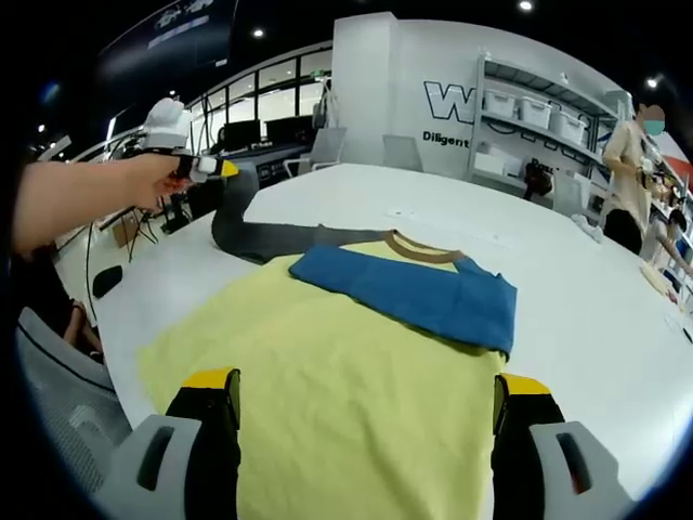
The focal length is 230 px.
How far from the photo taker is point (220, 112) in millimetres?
3490

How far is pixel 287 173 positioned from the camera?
2164 mm

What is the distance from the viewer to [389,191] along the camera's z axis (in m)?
0.653

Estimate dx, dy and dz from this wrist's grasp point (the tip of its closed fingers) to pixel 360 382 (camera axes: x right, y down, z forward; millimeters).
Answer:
(-11, 40, 53)

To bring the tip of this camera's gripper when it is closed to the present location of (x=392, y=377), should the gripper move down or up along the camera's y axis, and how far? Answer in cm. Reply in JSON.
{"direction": "down", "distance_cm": 3.8}

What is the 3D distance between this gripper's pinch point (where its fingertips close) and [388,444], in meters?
0.073

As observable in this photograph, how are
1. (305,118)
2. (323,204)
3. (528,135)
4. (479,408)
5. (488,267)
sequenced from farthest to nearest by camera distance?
(305,118) > (528,135) > (323,204) > (488,267) > (479,408)

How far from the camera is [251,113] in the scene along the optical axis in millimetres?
3272

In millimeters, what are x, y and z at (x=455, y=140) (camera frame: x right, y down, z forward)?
(1053, -1451, 2069)

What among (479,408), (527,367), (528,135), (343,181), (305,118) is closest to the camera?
(479,408)

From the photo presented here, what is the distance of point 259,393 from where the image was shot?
6.48 inches

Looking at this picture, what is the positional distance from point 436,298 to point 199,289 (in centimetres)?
32.4

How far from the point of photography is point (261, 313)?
0.239m

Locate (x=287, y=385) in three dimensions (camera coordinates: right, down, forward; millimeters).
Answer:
(-63, 99, 175)

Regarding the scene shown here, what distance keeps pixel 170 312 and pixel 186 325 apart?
2.05 inches

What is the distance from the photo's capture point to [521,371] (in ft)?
0.588

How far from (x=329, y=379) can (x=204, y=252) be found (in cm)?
34.1

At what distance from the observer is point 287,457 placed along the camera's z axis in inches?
4.78

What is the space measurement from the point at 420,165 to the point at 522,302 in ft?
6.679

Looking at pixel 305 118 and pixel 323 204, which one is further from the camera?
pixel 305 118

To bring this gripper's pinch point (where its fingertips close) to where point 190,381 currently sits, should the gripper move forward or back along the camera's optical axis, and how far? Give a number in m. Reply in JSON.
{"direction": "back", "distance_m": 0.053}

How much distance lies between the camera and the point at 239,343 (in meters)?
0.204

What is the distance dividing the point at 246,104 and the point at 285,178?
2.947 metres

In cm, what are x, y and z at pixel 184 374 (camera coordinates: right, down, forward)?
(-17.8, 10.4, 16.4)

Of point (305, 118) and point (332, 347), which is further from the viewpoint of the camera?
point (305, 118)

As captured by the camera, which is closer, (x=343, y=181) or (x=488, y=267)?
(x=488, y=267)

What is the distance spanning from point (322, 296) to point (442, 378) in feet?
0.528
